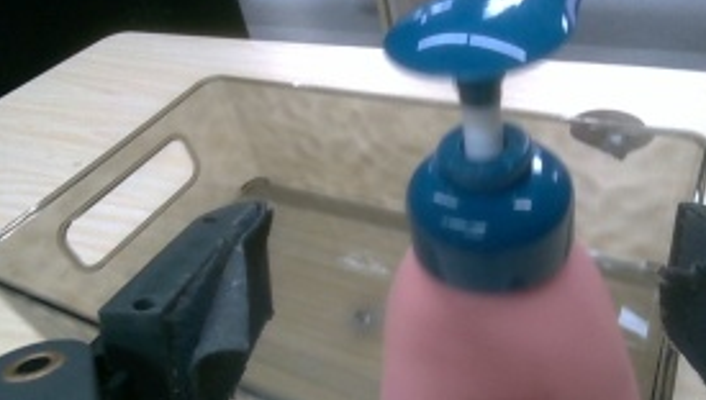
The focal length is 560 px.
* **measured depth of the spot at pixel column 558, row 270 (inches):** 4.7
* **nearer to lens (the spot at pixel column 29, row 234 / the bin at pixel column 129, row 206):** spot at pixel column 29, row 234
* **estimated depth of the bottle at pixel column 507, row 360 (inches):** 4.7
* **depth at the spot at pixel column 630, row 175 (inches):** 8.9
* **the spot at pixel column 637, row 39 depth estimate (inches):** 62.1
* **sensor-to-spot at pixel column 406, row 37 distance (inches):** 3.8
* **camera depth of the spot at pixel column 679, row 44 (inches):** 59.5
